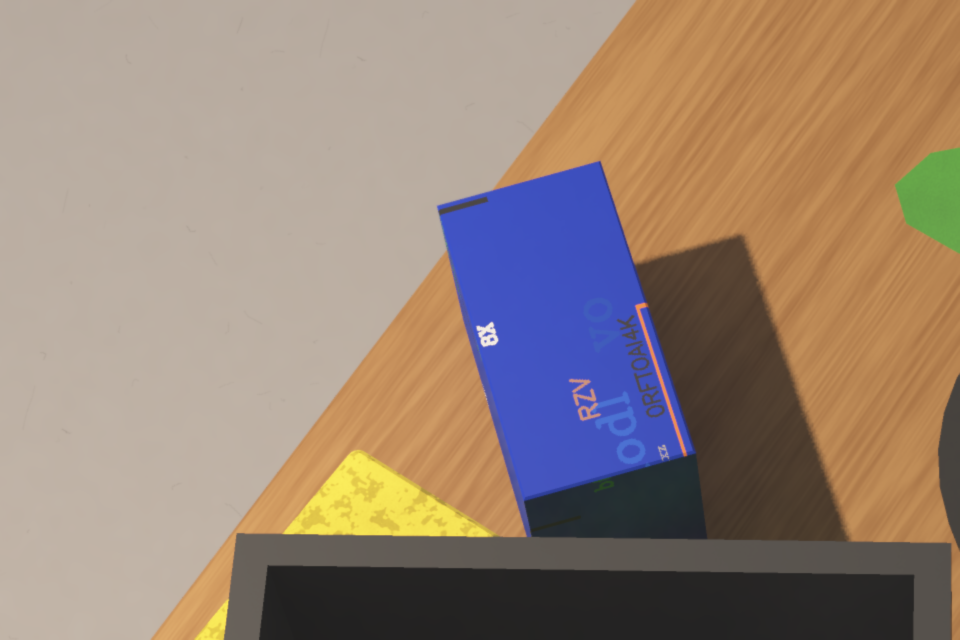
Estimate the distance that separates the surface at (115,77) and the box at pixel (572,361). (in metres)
Approximately 1.32 meters
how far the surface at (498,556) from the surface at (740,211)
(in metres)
Approximately 0.34 meters
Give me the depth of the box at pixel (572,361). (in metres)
Approximately 1.21 meters
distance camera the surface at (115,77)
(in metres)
Approximately 2.48 meters
